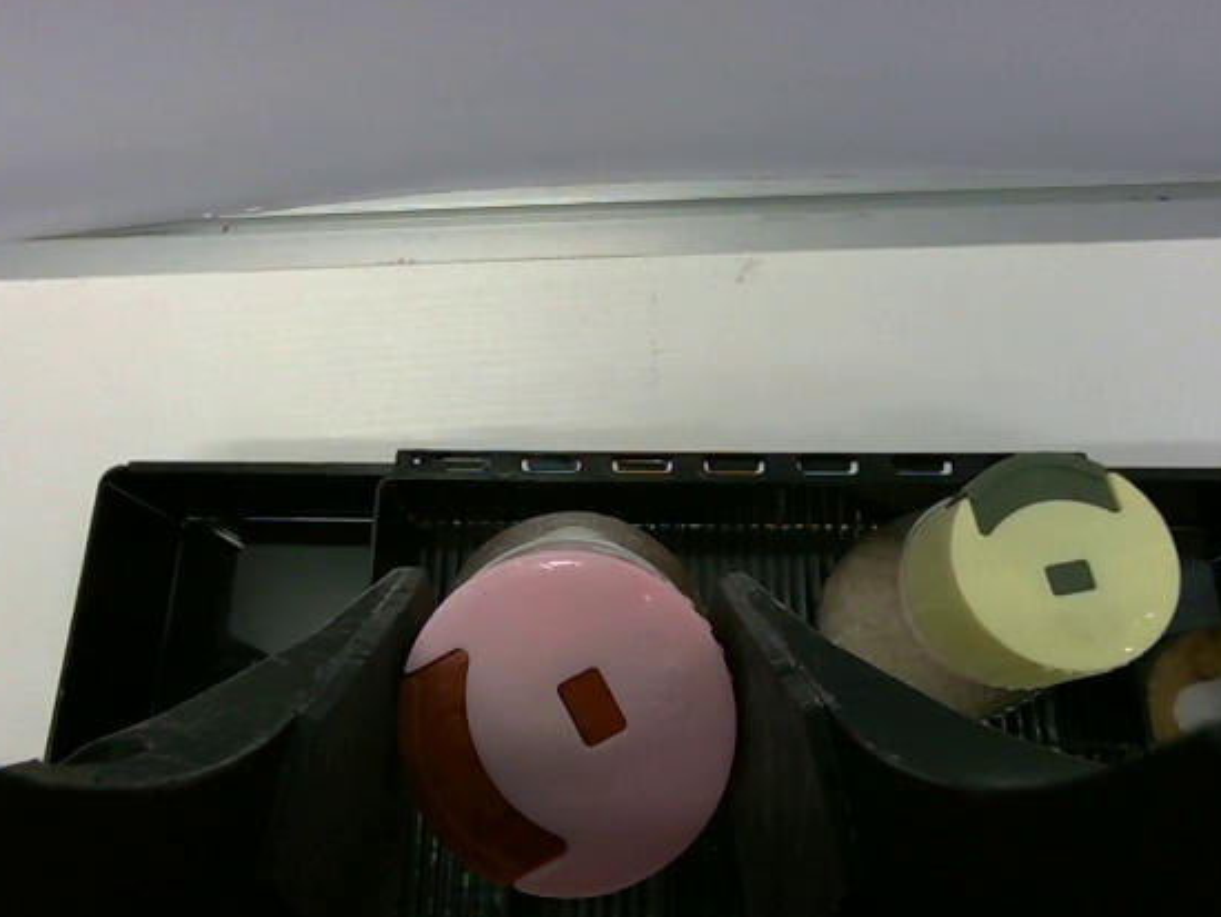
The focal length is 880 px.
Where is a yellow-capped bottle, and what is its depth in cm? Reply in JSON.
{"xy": [1042, 571], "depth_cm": 17.9}
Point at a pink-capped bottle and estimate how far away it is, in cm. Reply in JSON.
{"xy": [571, 740], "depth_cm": 11.8}
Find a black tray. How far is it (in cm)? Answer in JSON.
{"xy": [156, 540], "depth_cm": 28.8}
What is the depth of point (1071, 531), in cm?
18.1
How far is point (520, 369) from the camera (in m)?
0.326
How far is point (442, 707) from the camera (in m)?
0.119
